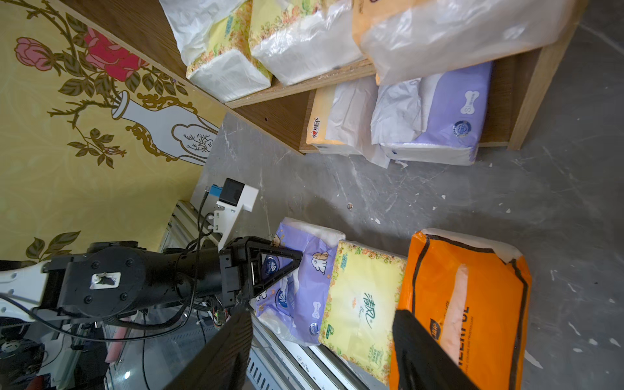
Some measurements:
Distance from the fingertips to the orange pack: 16cm.
